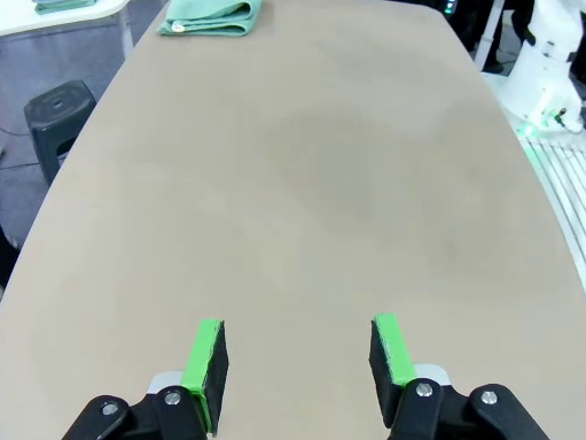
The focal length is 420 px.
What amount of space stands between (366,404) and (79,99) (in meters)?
1.452

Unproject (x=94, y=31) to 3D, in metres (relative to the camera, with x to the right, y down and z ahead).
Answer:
(-1.454, -1.380, 2.598)

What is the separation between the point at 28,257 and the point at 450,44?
2.488ft

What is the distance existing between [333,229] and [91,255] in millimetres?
241

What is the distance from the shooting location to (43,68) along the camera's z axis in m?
2.301

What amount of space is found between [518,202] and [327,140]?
0.244 metres

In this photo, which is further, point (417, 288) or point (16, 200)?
point (16, 200)

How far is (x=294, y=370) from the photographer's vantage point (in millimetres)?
316

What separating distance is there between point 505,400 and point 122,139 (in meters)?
0.500

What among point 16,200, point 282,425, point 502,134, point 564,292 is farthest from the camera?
point 16,200

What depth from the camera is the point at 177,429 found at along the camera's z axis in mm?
88

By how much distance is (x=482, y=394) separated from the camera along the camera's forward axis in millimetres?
96

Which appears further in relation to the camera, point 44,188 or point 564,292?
point 44,188

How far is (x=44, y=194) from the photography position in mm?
1613

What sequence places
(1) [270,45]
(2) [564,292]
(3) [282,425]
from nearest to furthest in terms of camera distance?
1. (3) [282,425]
2. (2) [564,292]
3. (1) [270,45]

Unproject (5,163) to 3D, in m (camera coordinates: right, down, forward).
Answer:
(-1.443, -0.286, 1.727)

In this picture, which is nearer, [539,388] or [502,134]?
[539,388]

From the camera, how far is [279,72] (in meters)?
0.593

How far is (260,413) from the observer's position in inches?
11.49

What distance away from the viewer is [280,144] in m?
0.487

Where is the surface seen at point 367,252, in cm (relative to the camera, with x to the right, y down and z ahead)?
(7.1, 3.1, 39.3)

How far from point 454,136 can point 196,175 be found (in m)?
0.333

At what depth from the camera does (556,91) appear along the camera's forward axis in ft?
2.361
